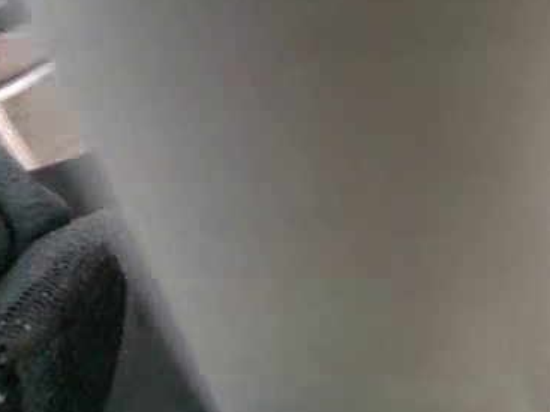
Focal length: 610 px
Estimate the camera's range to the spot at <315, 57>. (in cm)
Around 4.8 cm.
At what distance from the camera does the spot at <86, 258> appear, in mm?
79 mm or so.
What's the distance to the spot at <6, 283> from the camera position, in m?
Roughly 0.076 m from the viewpoint.
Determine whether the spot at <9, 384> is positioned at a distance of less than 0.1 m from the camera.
yes
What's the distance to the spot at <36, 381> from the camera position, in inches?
Estimated at 2.7 in.
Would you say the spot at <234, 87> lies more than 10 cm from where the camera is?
no
